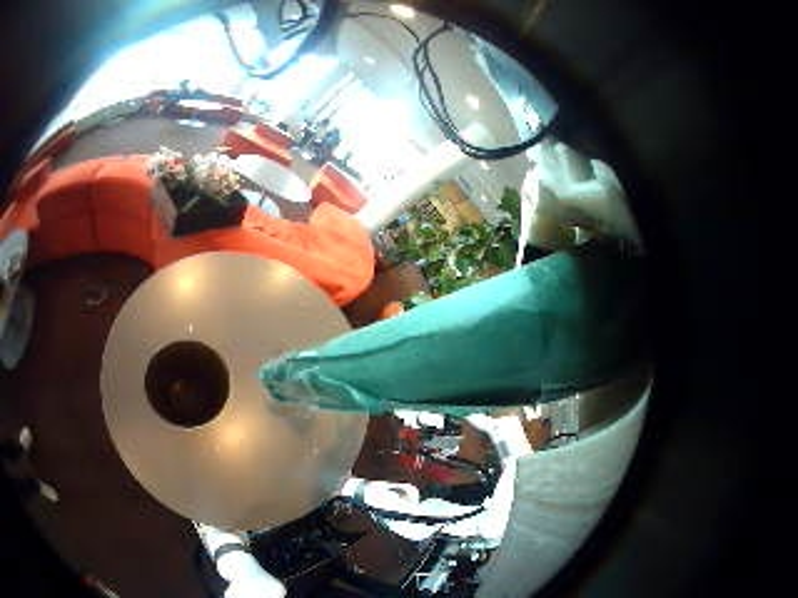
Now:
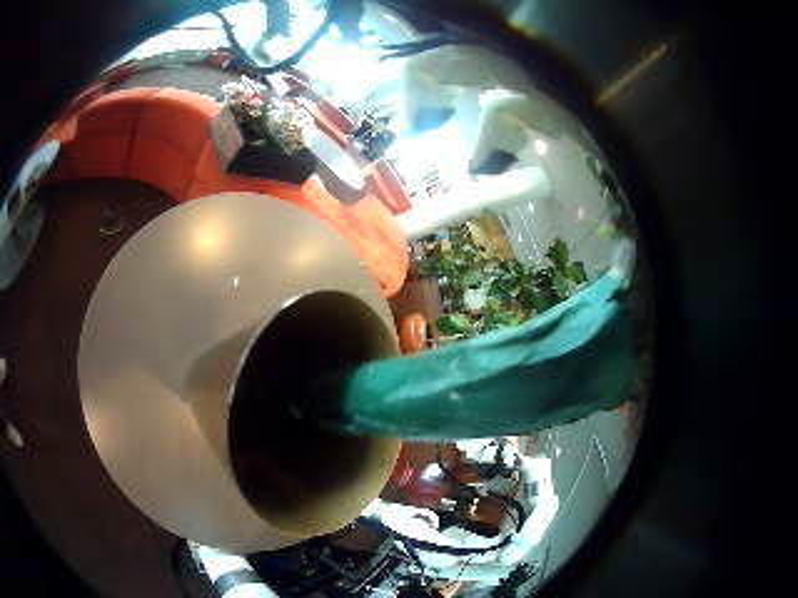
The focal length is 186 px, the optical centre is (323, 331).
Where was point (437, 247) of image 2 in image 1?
[402, 232]
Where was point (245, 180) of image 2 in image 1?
[191, 239]
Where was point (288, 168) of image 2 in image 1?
[226, 214]
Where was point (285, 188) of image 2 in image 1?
[229, 232]
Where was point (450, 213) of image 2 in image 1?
[404, 196]
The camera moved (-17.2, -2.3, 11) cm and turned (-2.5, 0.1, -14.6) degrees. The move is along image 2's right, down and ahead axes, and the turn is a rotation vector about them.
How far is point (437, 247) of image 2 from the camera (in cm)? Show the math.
In image 1: (402, 232)
Lens distortion: too large to triangulate
Depth: about 357.2 cm
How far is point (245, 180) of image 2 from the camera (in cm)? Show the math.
In image 1: (191, 239)
Lens distortion: too large to triangulate
Depth: about 52.4 cm
